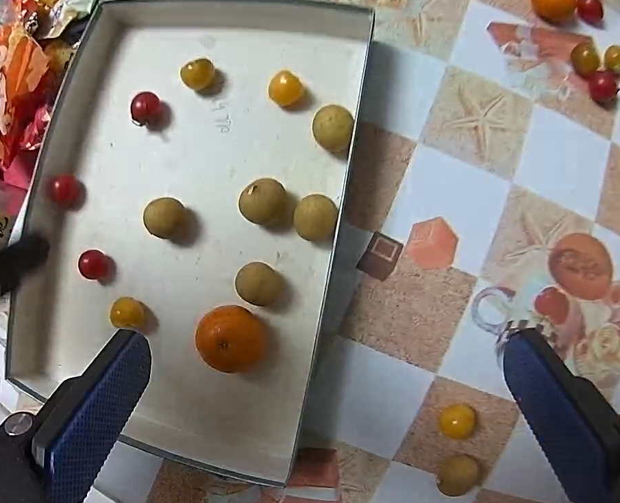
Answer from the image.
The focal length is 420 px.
additional distance the spot at pixel (x=201, y=306) beyond the yellow tomato at pixel (x=456, y=421) - 34 mm
